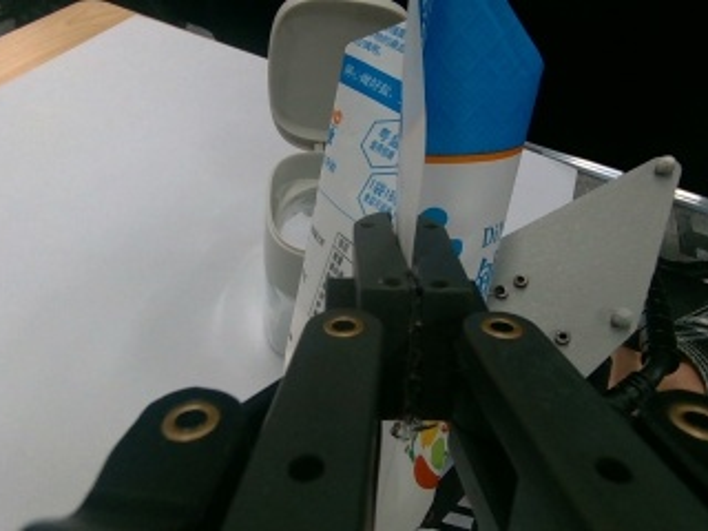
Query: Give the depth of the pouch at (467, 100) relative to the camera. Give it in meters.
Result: 0.118
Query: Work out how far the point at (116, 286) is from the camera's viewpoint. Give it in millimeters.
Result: 312
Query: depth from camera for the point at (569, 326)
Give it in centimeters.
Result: 14.2
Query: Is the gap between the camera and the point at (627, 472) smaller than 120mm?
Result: Yes.
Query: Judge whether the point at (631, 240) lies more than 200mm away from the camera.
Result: No.
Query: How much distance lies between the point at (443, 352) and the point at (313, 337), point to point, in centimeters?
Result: 2.7
